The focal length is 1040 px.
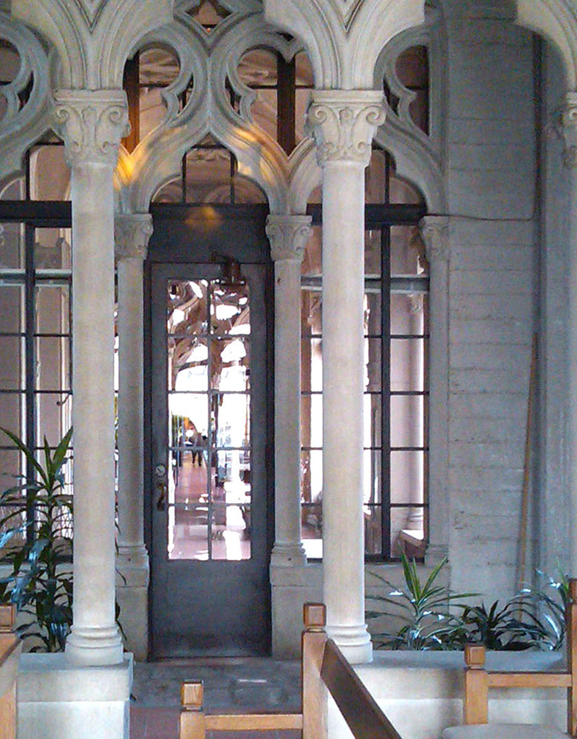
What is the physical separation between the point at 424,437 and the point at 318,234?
2.83 meters

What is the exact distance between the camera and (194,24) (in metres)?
6.21

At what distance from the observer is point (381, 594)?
6408 mm

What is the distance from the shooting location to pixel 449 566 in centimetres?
635

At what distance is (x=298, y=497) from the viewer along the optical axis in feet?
21.3

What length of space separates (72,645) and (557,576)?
2882 millimetres

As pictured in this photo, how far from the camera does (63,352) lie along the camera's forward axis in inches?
335

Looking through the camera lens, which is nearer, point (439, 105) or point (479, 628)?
point (479, 628)

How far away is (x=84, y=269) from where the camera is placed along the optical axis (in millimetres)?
3882

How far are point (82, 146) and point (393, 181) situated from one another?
5.81 m

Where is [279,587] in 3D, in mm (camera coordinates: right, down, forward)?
(-54, 1342, 6393)

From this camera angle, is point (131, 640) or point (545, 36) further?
point (131, 640)

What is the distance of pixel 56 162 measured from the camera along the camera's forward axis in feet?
32.8

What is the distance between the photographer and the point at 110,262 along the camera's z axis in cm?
391

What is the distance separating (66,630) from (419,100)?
4.14 meters

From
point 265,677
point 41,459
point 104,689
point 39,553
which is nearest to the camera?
point 104,689

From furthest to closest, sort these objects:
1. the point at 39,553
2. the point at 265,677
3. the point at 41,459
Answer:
1. the point at 41,459
2. the point at 265,677
3. the point at 39,553

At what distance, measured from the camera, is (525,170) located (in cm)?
638

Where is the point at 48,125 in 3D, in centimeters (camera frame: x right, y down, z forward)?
(-144, -146, 616)

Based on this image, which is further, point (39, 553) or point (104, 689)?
point (39, 553)

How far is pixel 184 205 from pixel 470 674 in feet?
12.8

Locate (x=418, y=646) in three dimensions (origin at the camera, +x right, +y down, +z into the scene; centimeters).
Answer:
(57, 123, 463)

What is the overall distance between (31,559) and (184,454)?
199cm
